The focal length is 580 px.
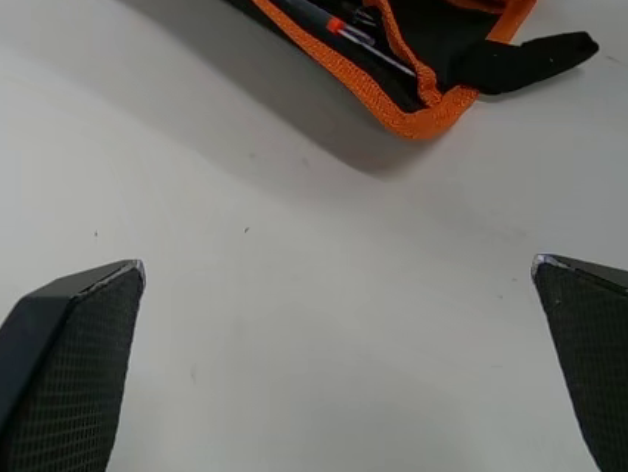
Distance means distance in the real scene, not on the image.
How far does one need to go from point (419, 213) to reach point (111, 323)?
0.12 m

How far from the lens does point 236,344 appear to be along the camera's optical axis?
0.15m

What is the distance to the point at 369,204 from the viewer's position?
7.18 inches

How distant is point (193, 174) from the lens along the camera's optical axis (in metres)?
0.18

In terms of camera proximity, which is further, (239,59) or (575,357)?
(239,59)

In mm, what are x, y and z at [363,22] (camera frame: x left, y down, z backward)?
(-19, -81, -218)

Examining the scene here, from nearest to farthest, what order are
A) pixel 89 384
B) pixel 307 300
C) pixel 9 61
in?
pixel 89 384 < pixel 307 300 < pixel 9 61

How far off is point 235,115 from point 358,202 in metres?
0.05

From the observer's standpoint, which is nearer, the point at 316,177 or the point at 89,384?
the point at 89,384

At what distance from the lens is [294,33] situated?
7.52 inches

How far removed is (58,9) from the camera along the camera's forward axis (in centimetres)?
22.0

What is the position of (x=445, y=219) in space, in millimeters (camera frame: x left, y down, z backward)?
(-41, -5, -181)

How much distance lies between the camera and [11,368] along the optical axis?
0.06 metres

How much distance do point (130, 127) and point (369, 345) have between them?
10.7cm

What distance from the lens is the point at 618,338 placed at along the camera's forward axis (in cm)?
8.0

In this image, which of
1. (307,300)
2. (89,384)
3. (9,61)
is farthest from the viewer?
(9,61)

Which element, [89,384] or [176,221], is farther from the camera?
[176,221]

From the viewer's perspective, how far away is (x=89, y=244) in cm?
16.4

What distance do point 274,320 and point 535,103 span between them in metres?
0.13

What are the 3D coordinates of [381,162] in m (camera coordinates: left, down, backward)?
(-0.022, -0.024, -0.192)

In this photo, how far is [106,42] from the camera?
212mm

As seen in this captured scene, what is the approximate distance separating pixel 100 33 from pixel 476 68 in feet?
0.46

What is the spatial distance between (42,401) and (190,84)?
6.31 inches
